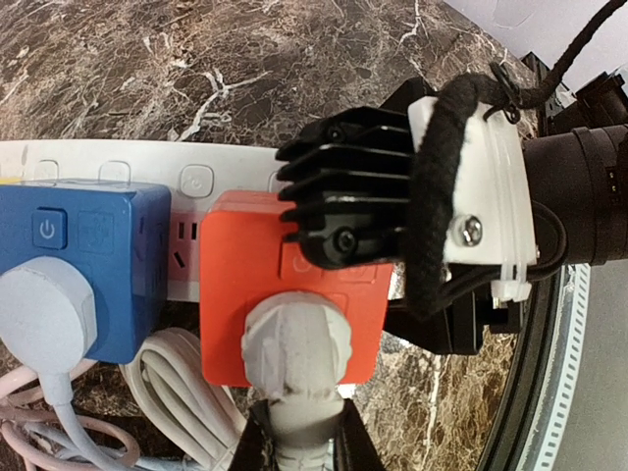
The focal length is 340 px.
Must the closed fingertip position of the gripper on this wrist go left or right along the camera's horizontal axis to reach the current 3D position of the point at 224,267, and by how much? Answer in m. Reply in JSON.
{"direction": "left", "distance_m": 0.025}

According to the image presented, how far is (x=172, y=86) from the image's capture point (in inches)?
9.18

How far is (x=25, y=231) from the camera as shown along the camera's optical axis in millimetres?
80

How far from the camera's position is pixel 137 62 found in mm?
231

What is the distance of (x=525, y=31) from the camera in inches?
17.35

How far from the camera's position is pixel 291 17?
29.4cm

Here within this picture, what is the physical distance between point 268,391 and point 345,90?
267mm

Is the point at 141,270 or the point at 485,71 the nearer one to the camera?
the point at 141,270

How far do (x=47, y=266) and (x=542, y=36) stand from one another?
2.362 feet

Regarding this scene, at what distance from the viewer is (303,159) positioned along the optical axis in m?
0.07

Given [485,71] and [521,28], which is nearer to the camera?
[485,71]

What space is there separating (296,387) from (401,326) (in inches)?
3.23

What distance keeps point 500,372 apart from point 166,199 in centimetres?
28.7

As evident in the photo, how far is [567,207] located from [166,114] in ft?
0.82

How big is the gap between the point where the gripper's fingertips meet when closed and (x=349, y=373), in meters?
0.02

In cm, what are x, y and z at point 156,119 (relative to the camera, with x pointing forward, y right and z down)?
(22.2, -11.0, -8.7)

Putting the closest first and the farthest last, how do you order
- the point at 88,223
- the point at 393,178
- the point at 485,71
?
the point at 393,178, the point at 88,223, the point at 485,71

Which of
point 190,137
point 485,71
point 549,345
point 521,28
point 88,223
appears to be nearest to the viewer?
point 88,223

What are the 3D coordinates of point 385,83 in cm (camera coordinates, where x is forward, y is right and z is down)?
(29.8, 7.7, -14.8)

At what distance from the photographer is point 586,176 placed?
0.300ft

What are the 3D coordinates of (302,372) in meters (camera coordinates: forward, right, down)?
(0.077, -0.001, 0.033)

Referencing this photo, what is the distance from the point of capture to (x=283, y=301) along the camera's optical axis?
0.293 ft

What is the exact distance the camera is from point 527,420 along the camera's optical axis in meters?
0.24

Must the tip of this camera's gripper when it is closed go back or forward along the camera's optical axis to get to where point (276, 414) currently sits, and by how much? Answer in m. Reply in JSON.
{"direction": "back", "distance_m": 0.017}

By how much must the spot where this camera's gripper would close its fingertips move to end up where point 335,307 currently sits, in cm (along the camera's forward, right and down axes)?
(0.1, 0.6, -3.4)

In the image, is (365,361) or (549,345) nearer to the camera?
(365,361)

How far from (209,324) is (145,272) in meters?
0.03
